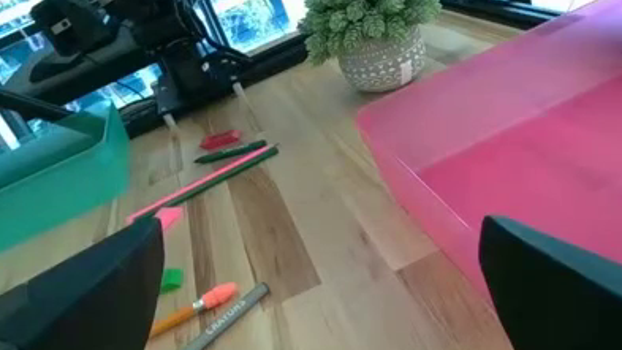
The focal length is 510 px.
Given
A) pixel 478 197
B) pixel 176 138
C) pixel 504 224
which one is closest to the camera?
pixel 504 224

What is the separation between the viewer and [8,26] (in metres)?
3.314

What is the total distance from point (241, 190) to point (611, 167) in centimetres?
29.8

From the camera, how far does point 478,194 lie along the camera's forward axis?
1.201ft

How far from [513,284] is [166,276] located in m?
0.351

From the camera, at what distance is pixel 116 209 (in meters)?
0.551

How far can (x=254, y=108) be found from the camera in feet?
2.139

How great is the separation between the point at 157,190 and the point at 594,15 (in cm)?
44.0

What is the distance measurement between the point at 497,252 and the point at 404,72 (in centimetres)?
46.0

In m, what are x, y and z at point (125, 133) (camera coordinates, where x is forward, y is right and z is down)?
(0.698, -0.258, -0.057)

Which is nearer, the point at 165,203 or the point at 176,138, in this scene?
the point at 165,203

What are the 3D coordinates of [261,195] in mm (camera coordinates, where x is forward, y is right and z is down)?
(468, -45, 18)

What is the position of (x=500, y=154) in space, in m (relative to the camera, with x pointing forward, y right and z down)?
(0.394, 0.142, -0.016)

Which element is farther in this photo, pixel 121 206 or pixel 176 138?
pixel 176 138

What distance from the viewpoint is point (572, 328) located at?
81mm

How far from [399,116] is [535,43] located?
0.124m

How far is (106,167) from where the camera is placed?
56.1 centimetres

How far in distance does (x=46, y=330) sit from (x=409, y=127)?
35.9 cm

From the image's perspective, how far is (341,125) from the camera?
53.0 centimetres

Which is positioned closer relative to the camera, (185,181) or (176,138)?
(185,181)

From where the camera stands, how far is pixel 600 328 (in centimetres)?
7.5

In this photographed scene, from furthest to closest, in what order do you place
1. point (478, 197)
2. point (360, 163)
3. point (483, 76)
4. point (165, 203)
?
point (165, 203) → point (360, 163) → point (483, 76) → point (478, 197)

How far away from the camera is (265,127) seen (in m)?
0.593
